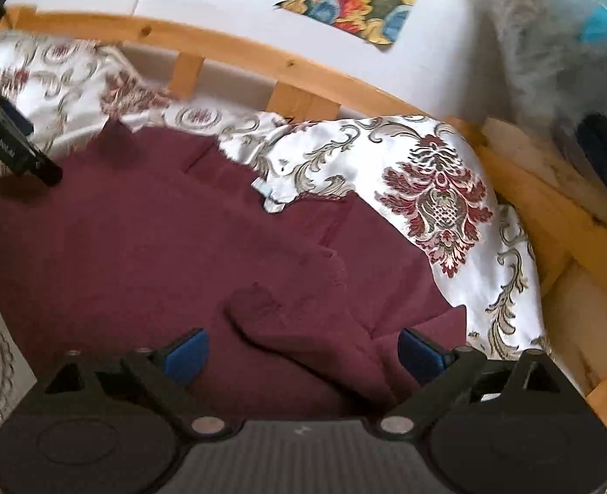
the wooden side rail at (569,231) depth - 11in
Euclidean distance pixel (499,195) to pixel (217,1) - 25in
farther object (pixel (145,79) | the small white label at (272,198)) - pixel (145,79)
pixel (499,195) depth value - 17in
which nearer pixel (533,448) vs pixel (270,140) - pixel (533,448)
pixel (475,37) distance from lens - 20in
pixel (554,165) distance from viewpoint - 14in
